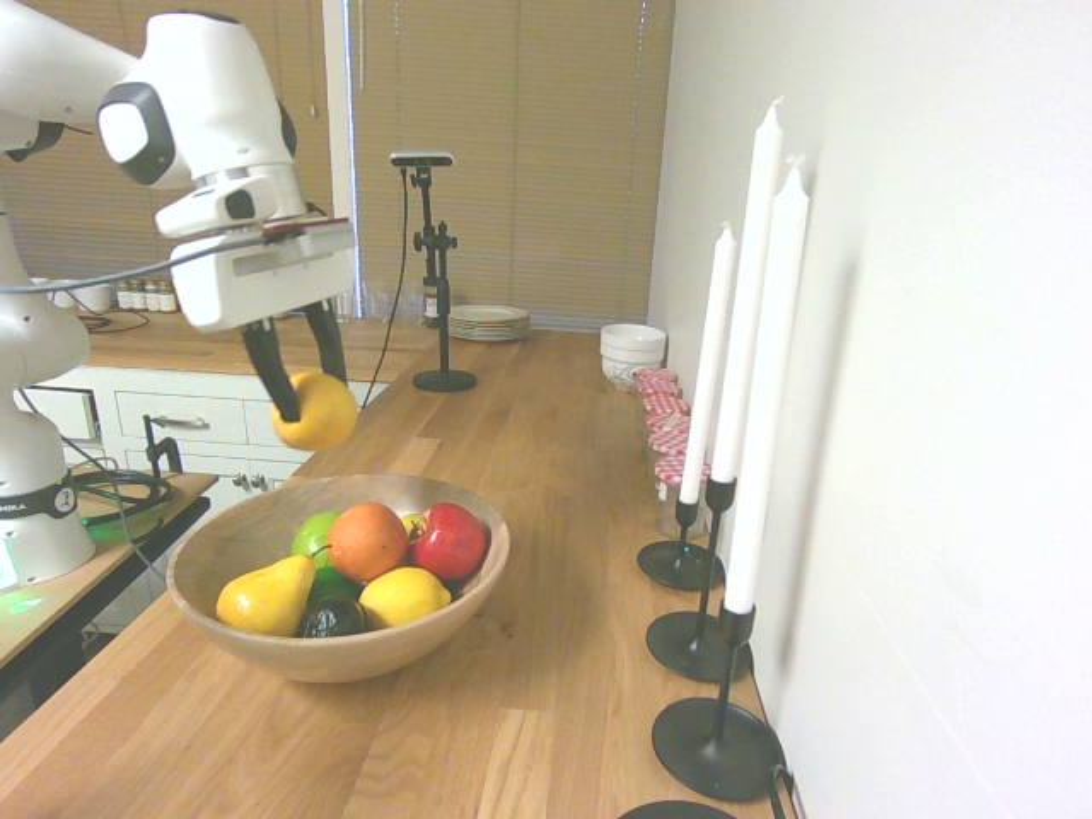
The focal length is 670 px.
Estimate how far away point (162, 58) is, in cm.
54.3
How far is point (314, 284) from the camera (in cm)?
64.9
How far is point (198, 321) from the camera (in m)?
0.543
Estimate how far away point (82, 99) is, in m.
0.704
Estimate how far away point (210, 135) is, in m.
0.554
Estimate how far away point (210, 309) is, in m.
0.536
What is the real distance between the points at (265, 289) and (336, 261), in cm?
11.2
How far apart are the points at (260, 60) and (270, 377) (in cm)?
27.2
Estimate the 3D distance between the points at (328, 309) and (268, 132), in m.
0.171
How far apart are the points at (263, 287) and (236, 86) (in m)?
0.163
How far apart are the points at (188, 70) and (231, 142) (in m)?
0.059
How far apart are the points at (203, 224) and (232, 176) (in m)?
0.059
